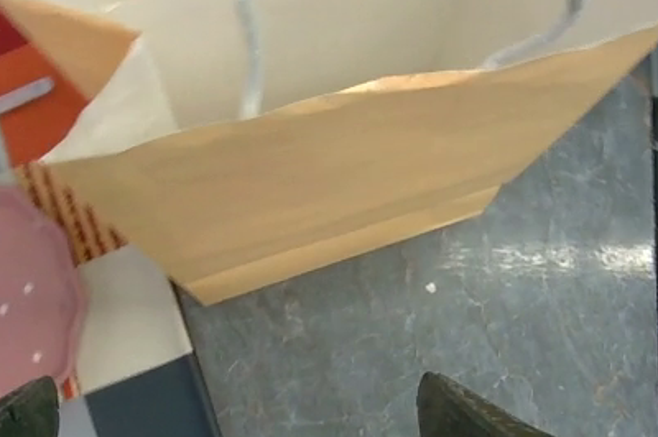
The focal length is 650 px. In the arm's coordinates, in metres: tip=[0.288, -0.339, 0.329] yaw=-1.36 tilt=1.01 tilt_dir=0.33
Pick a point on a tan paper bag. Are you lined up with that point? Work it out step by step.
Tan paper bag: at (387, 138)
Where the gripper would land, going straight down: (322, 390)
Gap right in the picture ≈ 0.040 m
Gap up in the picture ≈ 0.095 m
Picture right, in the arm's axes = (cos(yaw), sin(yaw)) = (cos(-1.36), sin(-1.36)) = (0.209, -0.978)
Picture up, in the arm's axes = (-sin(yaw), cos(yaw)) = (0.978, 0.209)
Move = gap right × picture right + gap up × picture up = 0.040 × (0.209, -0.978) + 0.095 × (0.978, 0.209) = (0.101, -0.019) m
Target = tip + move = (0.288, -0.339) + (0.101, -0.019) = (0.389, -0.358) m
Length of the move = √(0.101² + (-0.019)²) = 0.103 m
Lined up (within 0.02 m)? 0.103 ≥ 0.02, so no
